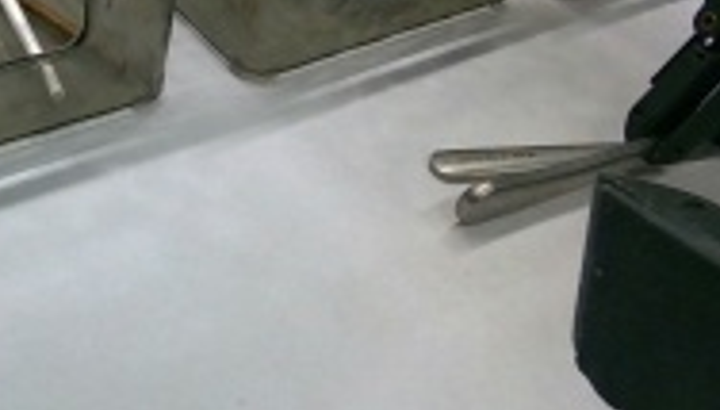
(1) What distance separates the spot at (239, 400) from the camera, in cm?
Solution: 20.6
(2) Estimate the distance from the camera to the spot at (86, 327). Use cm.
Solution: 20.7
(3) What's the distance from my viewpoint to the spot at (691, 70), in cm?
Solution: 29.3
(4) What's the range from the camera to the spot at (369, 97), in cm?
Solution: 30.9
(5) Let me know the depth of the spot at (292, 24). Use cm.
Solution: 28.8
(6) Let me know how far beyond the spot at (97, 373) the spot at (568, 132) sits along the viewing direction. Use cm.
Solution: 12.6
